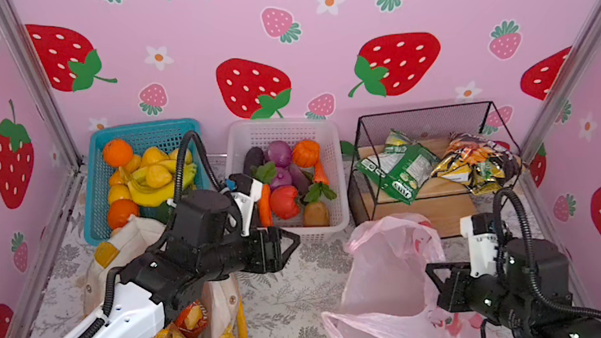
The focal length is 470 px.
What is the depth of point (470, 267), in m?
0.679
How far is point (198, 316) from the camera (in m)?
0.827
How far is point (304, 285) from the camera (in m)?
1.008
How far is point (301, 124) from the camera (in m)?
1.188
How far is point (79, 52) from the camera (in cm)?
104.6
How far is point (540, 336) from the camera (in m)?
0.551
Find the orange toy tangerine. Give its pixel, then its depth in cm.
(118, 153), 114.8 cm
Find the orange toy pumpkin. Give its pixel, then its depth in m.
(306, 153), 1.167 m
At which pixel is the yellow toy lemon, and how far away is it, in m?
(158, 177), 1.095 m
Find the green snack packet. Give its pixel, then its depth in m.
(402, 169), 0.936 m
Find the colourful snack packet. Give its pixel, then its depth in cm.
(482, 165), 92.4 cm
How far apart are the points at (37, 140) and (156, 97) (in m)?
0.290
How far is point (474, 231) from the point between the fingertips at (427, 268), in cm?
11.6
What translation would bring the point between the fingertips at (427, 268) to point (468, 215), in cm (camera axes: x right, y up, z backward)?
3.6, 8.9, 7.5
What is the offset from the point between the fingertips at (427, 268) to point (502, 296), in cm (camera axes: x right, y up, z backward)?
5.3, -1.8, 14.7
